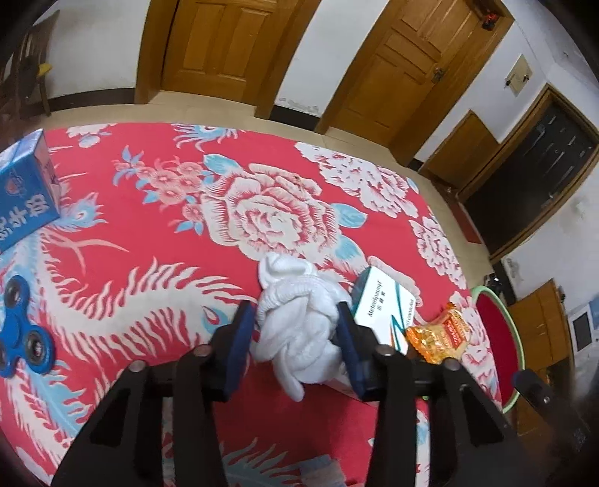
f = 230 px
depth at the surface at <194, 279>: 129 mm
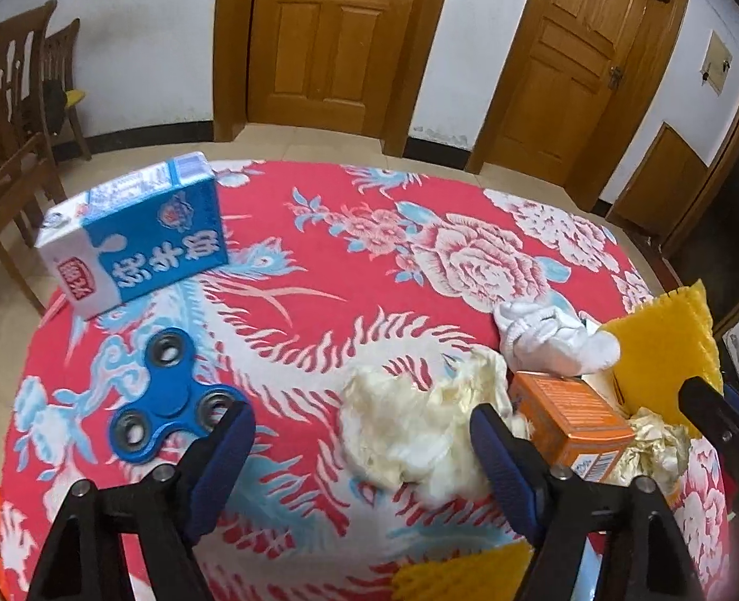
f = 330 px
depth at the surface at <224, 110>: 1309 mm
